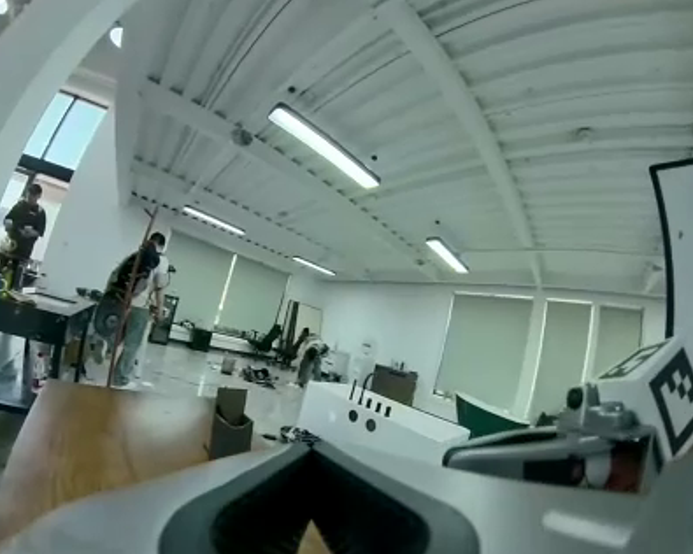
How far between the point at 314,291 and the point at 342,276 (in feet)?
2.168

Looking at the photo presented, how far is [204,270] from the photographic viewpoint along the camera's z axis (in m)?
4.468

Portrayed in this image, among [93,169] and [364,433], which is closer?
[364,433]

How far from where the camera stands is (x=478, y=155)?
7.259ft

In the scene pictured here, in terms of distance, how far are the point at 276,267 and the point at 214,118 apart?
3.211m

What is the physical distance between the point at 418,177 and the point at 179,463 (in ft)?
9.681

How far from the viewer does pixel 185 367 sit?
327.8cm

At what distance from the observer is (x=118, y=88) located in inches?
61.47

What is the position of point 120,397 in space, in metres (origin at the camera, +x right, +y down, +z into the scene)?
(-0.647, 0.341, 0.546)

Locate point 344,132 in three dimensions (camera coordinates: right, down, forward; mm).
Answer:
(14, -1311, 2292)

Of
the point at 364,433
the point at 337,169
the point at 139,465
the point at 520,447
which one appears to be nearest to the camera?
the point at 520,447

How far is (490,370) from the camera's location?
4129mm

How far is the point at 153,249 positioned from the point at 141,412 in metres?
1.550

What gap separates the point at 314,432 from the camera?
7.301ft

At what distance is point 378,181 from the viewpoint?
7.873 feet

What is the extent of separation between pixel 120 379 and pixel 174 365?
122.8 cm

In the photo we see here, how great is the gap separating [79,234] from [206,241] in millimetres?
2523

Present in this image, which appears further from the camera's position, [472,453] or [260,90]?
[260,90]

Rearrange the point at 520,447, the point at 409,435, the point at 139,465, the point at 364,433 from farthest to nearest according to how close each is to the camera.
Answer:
the point at 364,433 > the point at 409,435 > the point at 139,465 > the point at 520,447

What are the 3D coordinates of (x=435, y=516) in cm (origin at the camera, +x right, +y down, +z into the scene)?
(2.8, 6.4, 5.6)

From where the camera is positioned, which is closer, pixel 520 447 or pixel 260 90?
pixel 520 447

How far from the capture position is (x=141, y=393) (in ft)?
2.048

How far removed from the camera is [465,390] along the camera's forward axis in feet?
13.820
